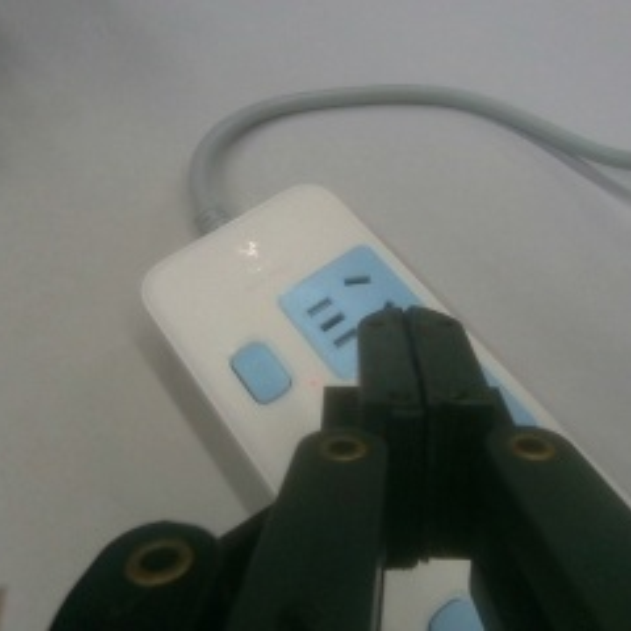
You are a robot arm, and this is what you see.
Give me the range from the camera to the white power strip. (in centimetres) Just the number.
16.1
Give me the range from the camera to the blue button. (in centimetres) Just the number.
15.7
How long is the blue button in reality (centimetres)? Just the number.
1.7
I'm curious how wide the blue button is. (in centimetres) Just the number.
1.1
